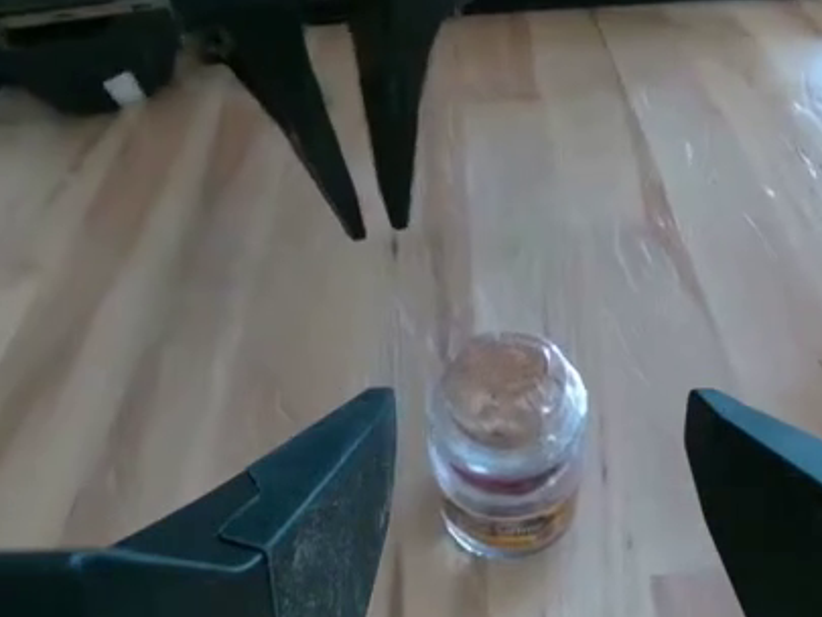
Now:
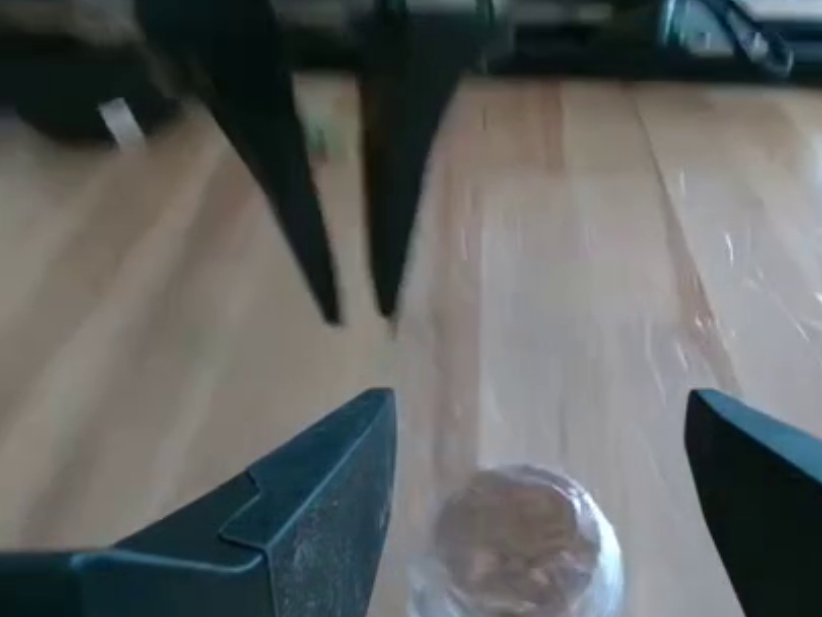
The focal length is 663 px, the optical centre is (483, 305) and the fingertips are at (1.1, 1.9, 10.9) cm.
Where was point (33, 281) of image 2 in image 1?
[70, 241]
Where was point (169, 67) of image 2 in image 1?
[200, 41]
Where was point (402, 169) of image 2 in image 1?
[399, 112]
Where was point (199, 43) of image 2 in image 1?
[227, 17]
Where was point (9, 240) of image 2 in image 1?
[38, 209]
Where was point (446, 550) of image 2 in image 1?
[452, 396]
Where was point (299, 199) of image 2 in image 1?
[323, 147]
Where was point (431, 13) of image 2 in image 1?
out of view
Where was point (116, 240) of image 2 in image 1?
[138, 197]
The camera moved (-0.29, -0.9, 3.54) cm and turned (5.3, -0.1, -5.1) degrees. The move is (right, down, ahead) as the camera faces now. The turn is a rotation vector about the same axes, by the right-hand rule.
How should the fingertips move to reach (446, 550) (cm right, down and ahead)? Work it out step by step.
Same point in image 1: (452, 396)
Lens distortion: small
Without the rotation = (452, 396) rotated by (-5.3, 0.1, 5.1) degrees = (442, 456)
Disparity in y = 456 - 550 = -94 px
Pixels from centre = 456 - 305 = 151 px
Depth = (focal length * move down - pixels from centre * move ahead) / disparity = (663 * (-0.9) - 151 * 3.54) / (-94) = (-596.7 - 534.54) / (-94) = -1131.24 / (-94) = 12.0 cm
Right of the camera = (x - centre x) * depth / focal length = (446 - 483) * 12.0 / 663 = -0.7 cm
Down from the camera = (y - centre y) * depth / focal length = (550 - 305) * 12.0 / 663 = 4.4 cm
From the fingertips = (right, down, depth) - fingertips = (-0.7, 4.4, 12.0) - (1.1, 1.9, 10.9) = (-1.8, 2.5, 1.1) cm
Would the fingertips close on that exact spot? no
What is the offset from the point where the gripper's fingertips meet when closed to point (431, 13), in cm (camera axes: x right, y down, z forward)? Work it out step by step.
Same point in image 1: out of view, so can't triangulate
Depth by eye: about 15.3 cm
Right of the camera = (x - centre x) * depth / focal length = (431 - 483) * 15.3 / 663 = -1.2 cm
Down from the camera = (y - centre y) * depth / focal length = (13 - 305) * 15.3 / 663 = -6.7 cm
From the fingertips = (right, down, depth) - fingertips = (-1.2, -6.7, 15.3) - (1.1, 1.9, 10.9) = (-2.3, -8.6, 4.4) cm
Would the fingertips close on that exact spot? no
